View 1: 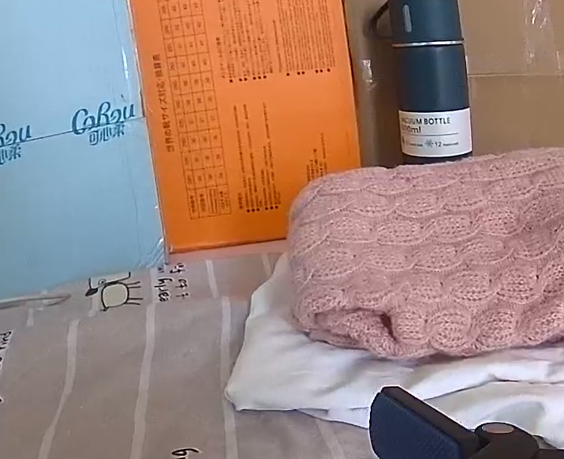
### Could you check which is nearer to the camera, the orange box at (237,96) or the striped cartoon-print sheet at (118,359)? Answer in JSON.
{"result": "striped cartoon-print sheet"}

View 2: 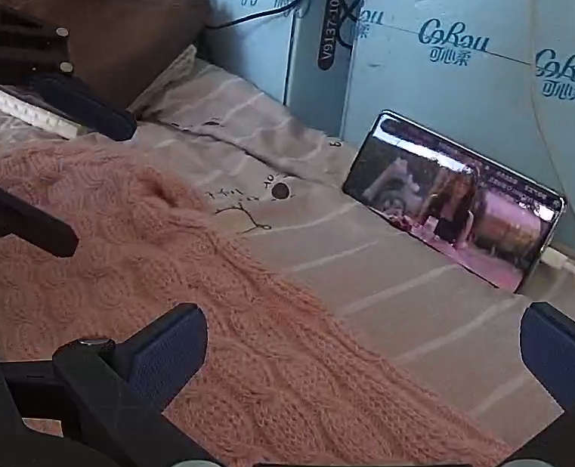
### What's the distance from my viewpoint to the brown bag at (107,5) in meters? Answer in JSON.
{"result_m": 0.527}

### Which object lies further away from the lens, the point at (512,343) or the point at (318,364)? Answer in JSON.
{"result": "point at (512,343)"}

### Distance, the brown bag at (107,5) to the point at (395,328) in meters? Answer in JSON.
{"result_m": 0.444}

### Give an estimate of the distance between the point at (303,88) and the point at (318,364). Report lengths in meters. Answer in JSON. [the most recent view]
{"result_m": 0.332}

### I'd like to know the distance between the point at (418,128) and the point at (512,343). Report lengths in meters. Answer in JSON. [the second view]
{"result_m": 0.175}

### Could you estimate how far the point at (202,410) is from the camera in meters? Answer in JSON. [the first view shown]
{"result_m": 0.279}

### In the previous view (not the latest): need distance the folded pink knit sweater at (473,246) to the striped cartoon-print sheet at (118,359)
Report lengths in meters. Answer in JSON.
{"result_m": 0.205}

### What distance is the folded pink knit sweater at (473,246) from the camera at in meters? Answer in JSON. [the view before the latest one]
{"result_m": 0.301}

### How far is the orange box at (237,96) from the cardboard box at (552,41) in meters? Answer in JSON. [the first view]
{"result_m": 0.333}

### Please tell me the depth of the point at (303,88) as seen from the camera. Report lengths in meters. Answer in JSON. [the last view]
{"result_m": 0.503}

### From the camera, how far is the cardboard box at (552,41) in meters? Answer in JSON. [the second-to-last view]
{"result_m": 0.543}

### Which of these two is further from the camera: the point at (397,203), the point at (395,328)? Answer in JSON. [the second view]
{"result": "point at (397,203)"}

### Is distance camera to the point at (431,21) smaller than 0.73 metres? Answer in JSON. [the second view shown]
{"result": true}

